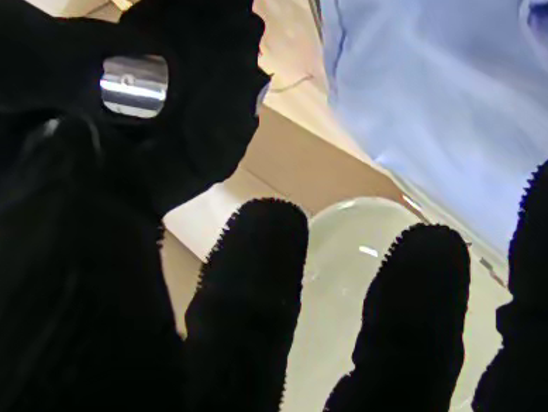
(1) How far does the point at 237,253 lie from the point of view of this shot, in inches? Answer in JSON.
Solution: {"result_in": 5.8}
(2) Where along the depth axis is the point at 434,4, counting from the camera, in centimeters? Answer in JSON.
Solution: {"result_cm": 22.9}
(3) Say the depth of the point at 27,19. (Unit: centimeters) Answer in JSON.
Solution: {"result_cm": 16.6}
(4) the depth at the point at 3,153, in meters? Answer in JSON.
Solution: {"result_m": 0.211}
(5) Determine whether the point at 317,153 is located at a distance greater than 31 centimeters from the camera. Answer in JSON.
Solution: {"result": true}
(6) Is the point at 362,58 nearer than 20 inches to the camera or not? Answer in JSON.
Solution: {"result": true}
